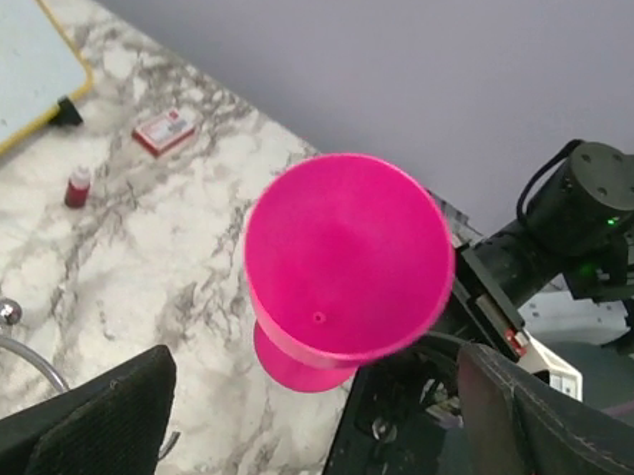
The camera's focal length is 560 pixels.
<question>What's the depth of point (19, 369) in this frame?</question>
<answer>48.4 centimeters</answer>
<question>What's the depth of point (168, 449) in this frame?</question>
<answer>49.8 centimeters</answer>
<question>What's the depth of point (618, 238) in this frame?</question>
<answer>39.9 centimeters</answer>
